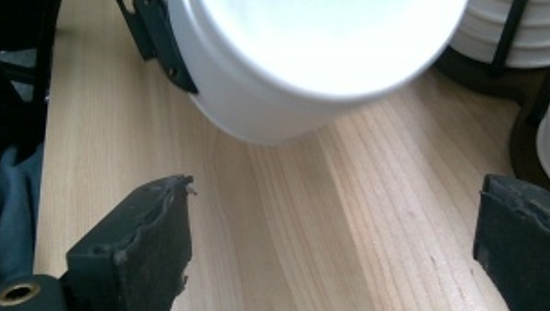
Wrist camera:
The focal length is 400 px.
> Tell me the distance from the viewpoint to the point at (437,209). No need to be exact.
19 cm.
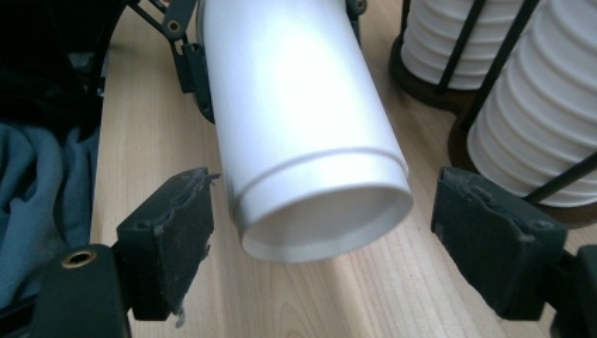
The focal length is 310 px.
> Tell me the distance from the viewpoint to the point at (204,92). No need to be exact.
15 cm.
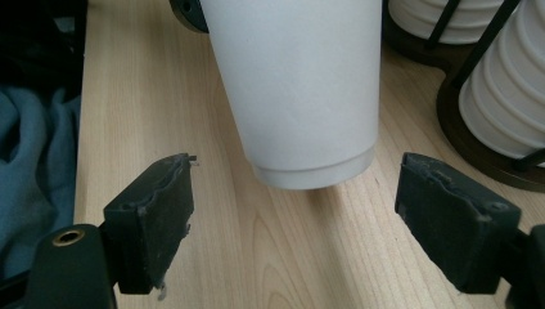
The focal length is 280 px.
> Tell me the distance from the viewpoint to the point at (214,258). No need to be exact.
17 cm.
